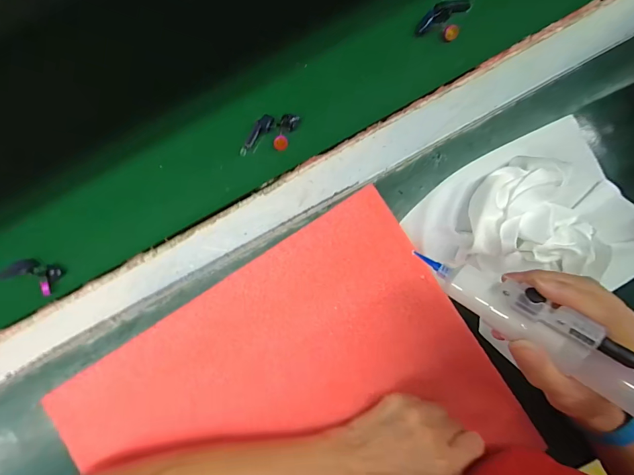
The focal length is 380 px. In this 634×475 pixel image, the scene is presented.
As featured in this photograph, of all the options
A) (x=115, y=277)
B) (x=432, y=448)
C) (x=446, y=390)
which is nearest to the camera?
(x=432, y=448)

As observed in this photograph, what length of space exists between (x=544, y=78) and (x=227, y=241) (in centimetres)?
32.0

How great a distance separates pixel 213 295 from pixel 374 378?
15.4 centimetres

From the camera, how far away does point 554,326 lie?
0.211 meters

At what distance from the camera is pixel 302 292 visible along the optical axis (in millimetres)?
323

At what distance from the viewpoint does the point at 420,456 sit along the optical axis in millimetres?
264

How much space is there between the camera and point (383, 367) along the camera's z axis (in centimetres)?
32.0

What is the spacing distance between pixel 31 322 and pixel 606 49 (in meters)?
0.571

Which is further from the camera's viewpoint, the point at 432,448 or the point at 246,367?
the point at 246,367

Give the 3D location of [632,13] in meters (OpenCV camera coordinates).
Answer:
(0.285, -0.202, 0.341)

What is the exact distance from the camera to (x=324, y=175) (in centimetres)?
33.8

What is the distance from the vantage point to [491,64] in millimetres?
342

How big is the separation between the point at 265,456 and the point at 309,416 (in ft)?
0.150

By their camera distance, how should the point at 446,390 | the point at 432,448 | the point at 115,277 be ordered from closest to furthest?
the point at 432,448, the point at 446,390, the point at 115,277

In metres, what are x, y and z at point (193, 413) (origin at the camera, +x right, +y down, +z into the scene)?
(-0.103, 0.148, 0.317)

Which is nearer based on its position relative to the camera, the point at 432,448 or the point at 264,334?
the point at 432,448

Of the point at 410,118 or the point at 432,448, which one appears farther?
the point at 410,118

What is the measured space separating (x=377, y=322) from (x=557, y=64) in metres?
0.282

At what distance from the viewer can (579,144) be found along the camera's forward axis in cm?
33.4

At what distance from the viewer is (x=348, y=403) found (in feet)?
1.032

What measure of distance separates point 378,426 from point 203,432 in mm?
146

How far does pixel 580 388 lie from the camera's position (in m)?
0.213

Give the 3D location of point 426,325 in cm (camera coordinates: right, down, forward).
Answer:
(9.1, 7.3, 31.5)
